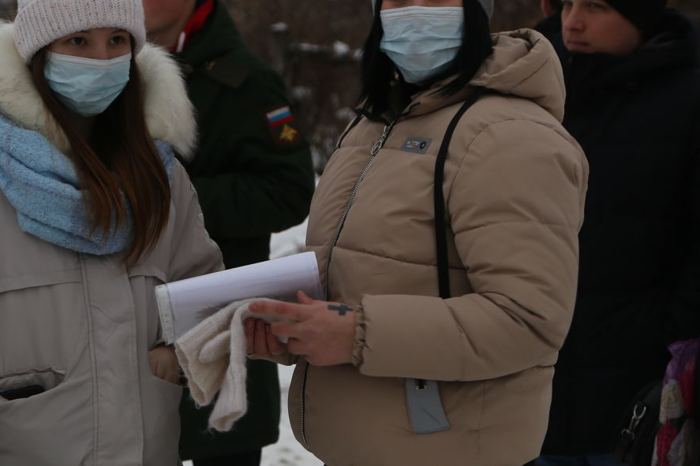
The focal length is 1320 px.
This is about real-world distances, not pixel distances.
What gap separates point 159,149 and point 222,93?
3.33 feet

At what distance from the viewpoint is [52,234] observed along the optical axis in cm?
260

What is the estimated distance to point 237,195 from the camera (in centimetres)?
372

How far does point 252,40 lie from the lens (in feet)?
43.7

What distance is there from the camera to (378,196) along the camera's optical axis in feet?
8.65

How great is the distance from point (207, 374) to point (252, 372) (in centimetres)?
87

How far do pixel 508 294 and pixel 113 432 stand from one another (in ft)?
2.74

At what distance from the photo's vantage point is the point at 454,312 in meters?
2.46

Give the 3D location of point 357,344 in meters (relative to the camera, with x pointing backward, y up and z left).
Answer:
(-2.46, -0.21, -0.01)

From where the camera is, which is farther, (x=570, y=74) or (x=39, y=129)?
(x=570, y=74)

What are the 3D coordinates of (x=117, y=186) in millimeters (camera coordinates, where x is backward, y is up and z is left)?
(-2688, 96, 480)

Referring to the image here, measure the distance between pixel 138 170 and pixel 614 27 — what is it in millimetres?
1445

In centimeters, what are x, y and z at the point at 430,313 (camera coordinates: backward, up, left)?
(-245, -15, -15)

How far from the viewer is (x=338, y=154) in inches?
114

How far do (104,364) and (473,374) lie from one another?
0.74 meters

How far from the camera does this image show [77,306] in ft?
8.61

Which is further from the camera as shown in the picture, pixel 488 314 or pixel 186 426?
pixel 186 426

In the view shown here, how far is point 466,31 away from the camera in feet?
8.86

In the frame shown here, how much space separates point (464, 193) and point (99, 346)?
0.79 metres

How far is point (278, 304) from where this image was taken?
2460mm
